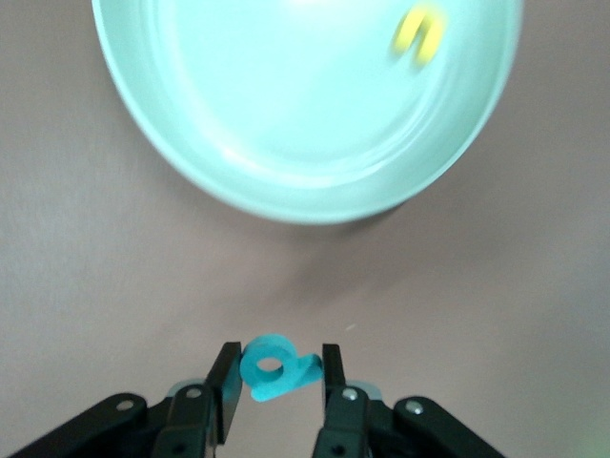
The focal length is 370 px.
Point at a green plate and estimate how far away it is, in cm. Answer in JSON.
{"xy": [285, 142], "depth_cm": 19.8}
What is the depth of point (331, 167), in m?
0.203
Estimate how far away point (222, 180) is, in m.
0.179
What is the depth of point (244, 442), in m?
0.234
